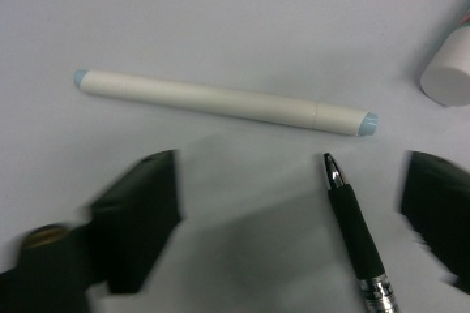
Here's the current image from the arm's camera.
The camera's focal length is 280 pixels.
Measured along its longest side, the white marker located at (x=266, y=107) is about 14.7 centimetres.
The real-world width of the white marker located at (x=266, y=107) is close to 1.2 centimetres.
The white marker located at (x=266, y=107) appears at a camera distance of 13.3 centimetres.
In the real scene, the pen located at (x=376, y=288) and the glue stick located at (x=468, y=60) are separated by 10.2 centimetres, point to point.
